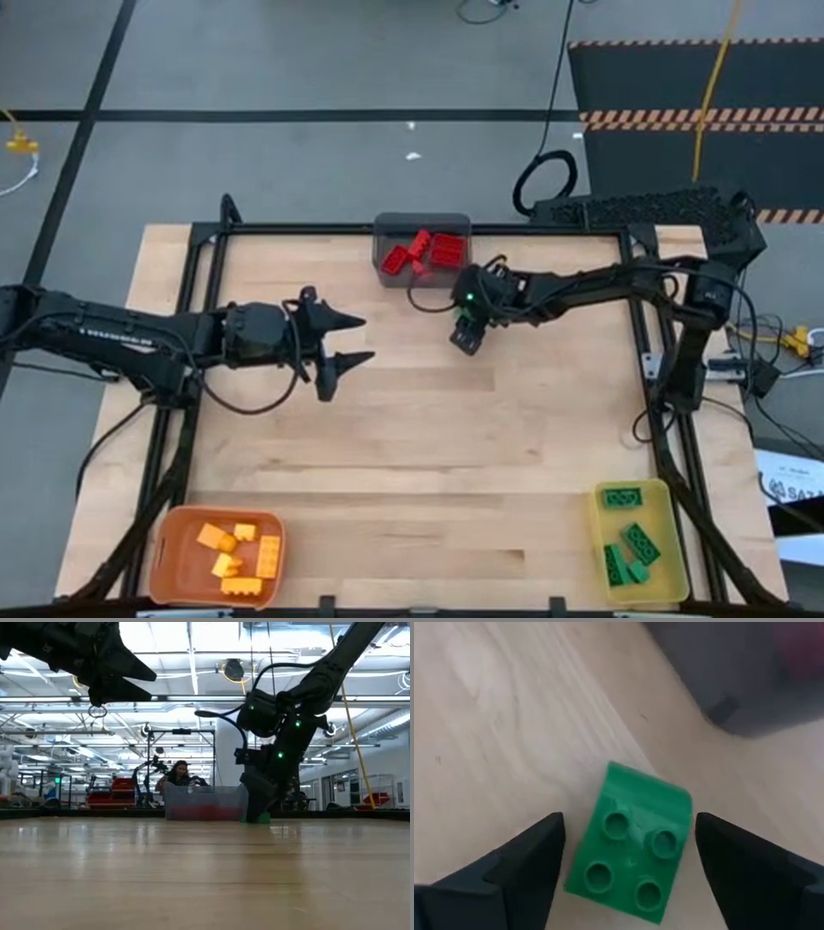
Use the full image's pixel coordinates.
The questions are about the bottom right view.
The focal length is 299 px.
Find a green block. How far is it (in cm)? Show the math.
Position in the image: (630, 843)
Edges: (611, 907), (657, 779)
Size in pixels = sqrt((657 - 611)**2 + (907 - 779)**2) = 136 px
Real size ~ 4.0 cm
Depth = focal length * real size / size in pixels = 299 * 4.0 / 136 = 8.8 cm
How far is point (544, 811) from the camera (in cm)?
10.6
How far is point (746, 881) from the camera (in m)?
0.074
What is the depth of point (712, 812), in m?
0.112
